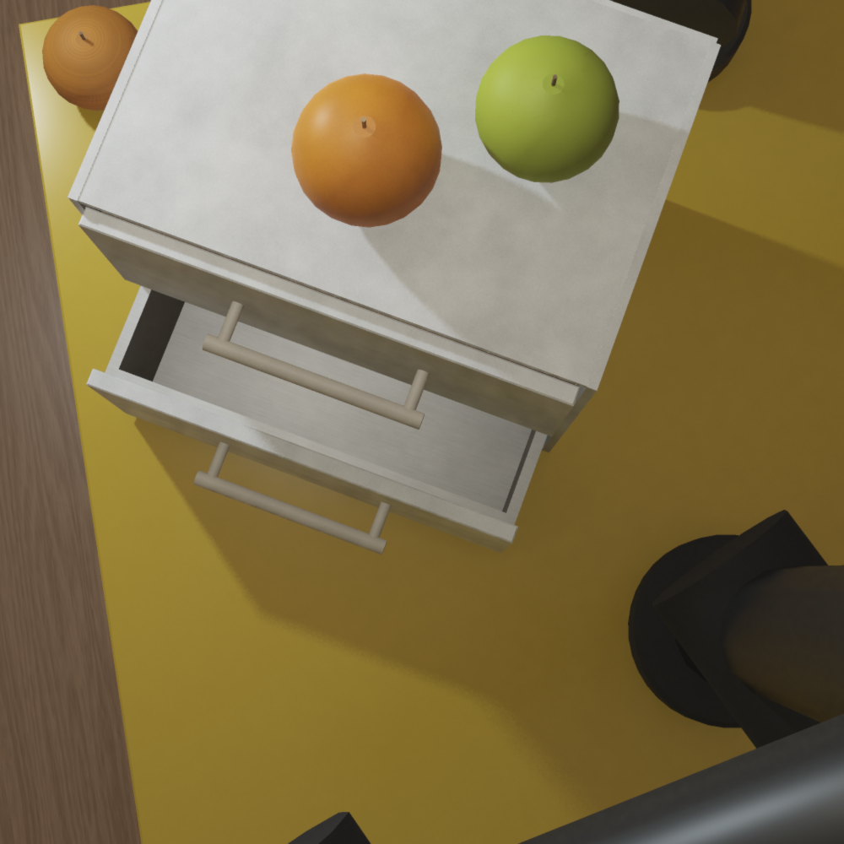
> Given point (x=605, y=353) and point (x=492, y=662), return the one farther from the camera.
Point (x=492, y=662).
> So how far away from us is point (x=507, y=457) in this picture, in cm?
About 105.8 cm.
> From where this photo was taken, how far away is point (x=215, y=183), in cm?
About 80.1 cm.
> When you look at this photo, can you tell me which of the two, point (x=799, y=345) or point (x=335, y=349), is positioned farther away from the camera that took it?
Point (x=799, y=345).
